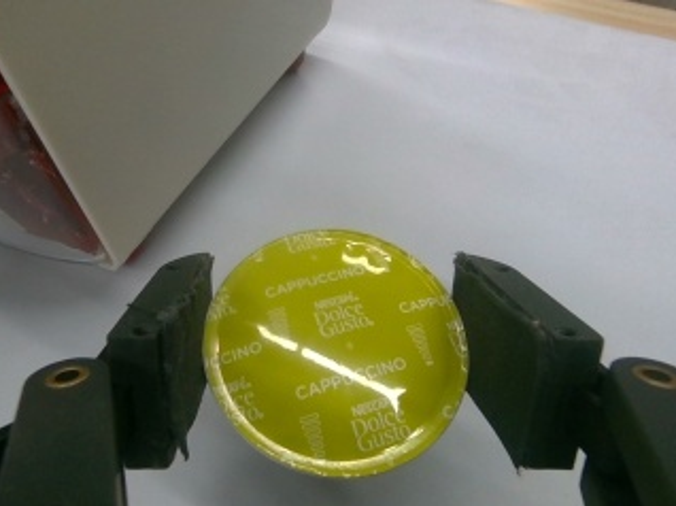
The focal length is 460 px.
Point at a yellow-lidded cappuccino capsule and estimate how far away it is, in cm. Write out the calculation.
Pixel: (336, 362)
Edge pixels: (205, 352), (466, 352)
Apparent size = 466 - 205 = 261 px
Physical size ≈ 4.9 cm
Depth = focal length * physical size / apparent size = 460 * 4.9 / 261 = 8.6 cm
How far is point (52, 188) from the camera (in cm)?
11.3
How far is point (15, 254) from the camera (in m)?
0.167
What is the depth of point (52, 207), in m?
0.122
